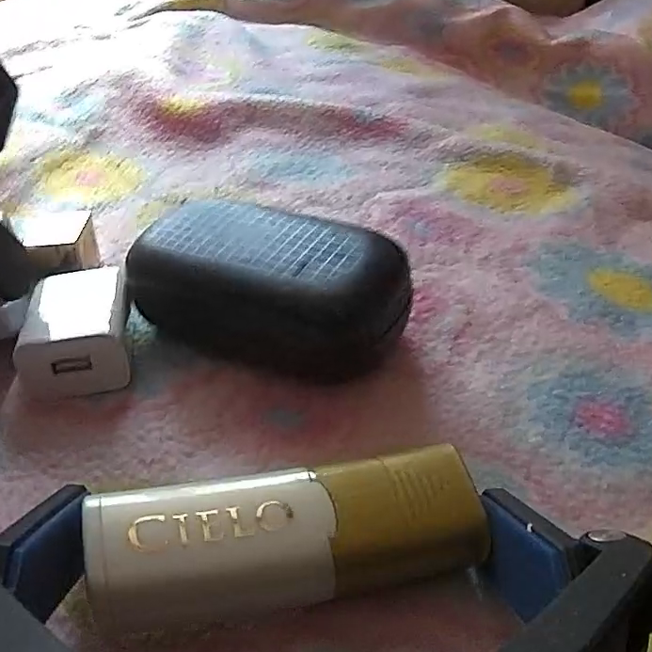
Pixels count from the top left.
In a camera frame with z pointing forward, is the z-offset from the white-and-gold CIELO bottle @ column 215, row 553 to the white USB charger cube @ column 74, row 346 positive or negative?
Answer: Positive.
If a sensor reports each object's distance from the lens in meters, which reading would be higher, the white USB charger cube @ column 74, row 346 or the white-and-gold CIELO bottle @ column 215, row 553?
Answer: The white USB charger cube.
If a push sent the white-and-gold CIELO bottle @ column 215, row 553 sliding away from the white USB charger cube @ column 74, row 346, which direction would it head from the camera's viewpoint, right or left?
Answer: Right.
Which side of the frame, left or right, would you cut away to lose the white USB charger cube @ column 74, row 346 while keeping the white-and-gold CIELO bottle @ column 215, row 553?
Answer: Left.
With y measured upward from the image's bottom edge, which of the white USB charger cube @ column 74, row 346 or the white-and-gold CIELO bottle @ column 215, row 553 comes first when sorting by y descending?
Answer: The white USB charger cube.
